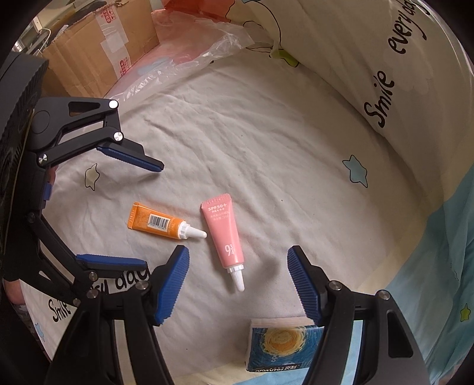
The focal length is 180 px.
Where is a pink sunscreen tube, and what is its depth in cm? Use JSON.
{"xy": [218, 211], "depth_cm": 13.7}
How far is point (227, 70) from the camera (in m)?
0.196
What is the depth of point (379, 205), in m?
0.138
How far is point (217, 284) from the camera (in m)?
0.126
